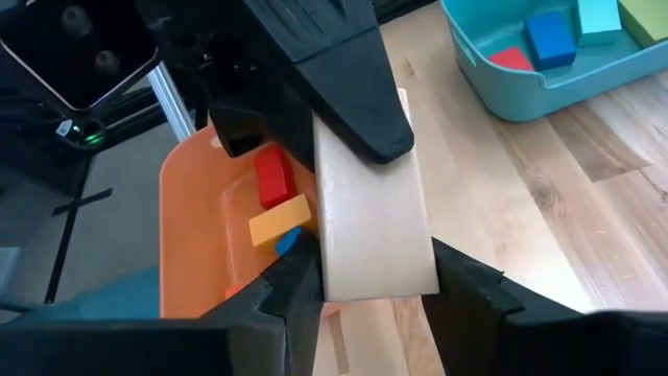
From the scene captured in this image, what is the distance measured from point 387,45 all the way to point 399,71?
52 millimetres

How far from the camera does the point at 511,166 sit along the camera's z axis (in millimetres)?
287

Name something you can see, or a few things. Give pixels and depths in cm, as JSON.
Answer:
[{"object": "pale block", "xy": [372, 226], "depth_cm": 8.5}]

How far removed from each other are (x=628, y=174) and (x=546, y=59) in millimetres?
129

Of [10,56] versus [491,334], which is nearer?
[491,334]

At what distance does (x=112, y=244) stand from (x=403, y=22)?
1.808 metres

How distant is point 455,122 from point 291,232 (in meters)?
0.189

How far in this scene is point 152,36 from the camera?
0.125 m

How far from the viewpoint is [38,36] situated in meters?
0.104

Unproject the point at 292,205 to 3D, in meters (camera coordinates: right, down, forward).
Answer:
(-0.043, 0.014, 0.308)

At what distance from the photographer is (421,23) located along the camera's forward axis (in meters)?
0.413

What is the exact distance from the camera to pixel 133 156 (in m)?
1.985

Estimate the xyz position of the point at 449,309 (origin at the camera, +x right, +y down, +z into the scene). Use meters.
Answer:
(0.026, 0.028, 0.078)

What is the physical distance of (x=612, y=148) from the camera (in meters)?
0.265

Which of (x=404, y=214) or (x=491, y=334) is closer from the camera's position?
(x=491, y=334)

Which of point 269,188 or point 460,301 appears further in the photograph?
point 269,188

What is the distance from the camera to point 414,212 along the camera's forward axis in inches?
3.40

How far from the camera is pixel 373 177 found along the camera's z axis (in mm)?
89
